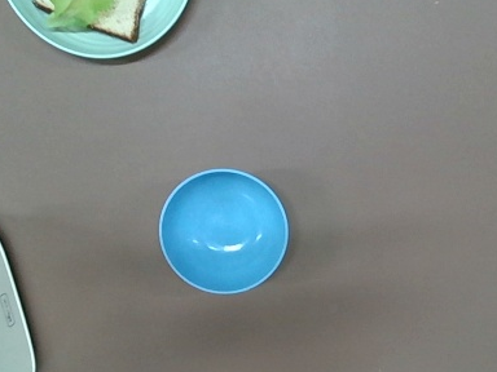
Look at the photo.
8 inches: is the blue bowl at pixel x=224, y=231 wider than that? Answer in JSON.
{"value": false}
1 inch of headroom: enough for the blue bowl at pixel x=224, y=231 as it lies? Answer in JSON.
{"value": false}
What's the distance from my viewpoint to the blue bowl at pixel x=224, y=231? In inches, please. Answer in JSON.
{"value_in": 22.4}
